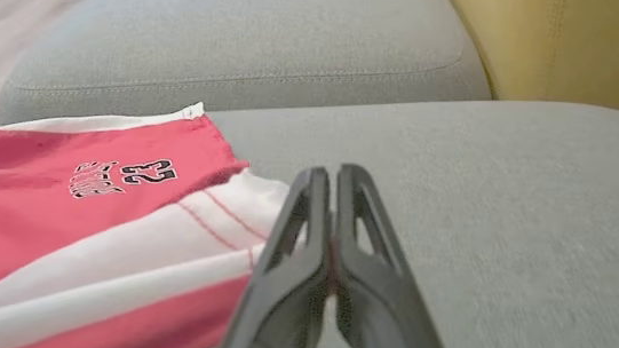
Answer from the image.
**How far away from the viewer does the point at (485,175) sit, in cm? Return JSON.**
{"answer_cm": 35}

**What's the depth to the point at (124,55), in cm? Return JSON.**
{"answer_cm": 62}

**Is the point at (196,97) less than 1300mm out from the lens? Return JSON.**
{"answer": true}

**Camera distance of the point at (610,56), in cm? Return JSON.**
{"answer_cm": 51}

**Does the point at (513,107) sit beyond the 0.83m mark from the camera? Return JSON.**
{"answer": false}

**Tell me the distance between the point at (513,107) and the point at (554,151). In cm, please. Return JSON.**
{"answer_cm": 9}

